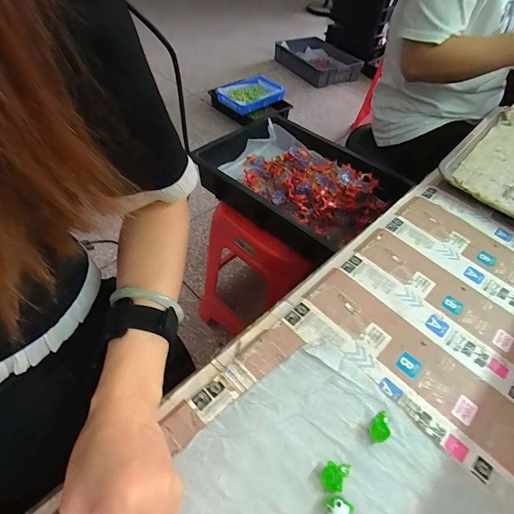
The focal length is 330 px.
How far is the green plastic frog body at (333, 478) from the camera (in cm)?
24.7
